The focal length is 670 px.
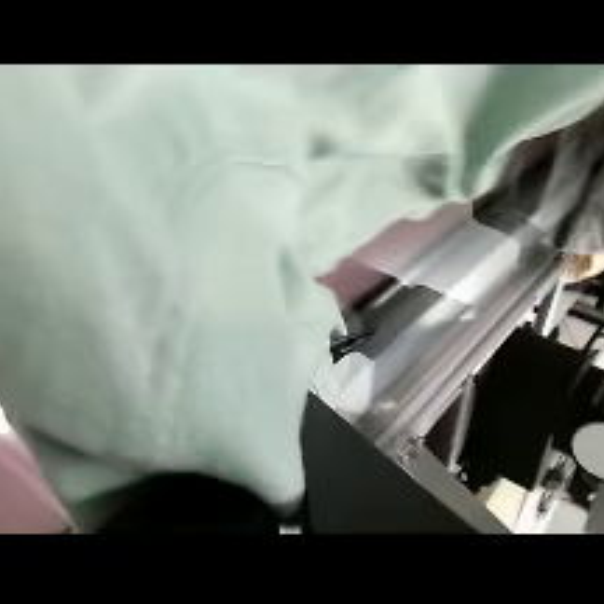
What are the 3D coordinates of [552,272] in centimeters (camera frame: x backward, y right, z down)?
(-68.6, 25.3, -3.0)

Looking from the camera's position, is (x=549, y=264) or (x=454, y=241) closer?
(x=454, y=241)

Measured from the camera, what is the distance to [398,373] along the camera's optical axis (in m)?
0.468

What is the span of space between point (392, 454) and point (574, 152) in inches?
13.54

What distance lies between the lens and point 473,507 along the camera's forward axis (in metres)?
0.452

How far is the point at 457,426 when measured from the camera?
0.595 meters

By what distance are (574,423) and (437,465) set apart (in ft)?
0.489

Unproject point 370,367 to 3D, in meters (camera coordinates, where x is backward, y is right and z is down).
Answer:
(-0.420, 0.043, 0.041)

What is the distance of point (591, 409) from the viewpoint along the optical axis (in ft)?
1.809

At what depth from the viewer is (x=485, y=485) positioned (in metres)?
0.687

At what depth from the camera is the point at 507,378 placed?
588 millimetres

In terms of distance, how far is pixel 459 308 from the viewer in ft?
1.702

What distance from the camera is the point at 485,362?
579 millimetres

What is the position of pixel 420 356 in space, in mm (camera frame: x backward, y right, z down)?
(-490, 86, 40)

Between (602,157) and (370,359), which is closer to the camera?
(370,359)

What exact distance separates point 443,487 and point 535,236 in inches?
10.56

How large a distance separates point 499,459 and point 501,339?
0.381 ft

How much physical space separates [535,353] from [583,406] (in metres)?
0.059

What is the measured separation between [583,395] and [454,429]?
0.110 m

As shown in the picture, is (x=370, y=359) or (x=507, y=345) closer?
(x=370, y=359)

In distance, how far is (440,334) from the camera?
1.662 feet
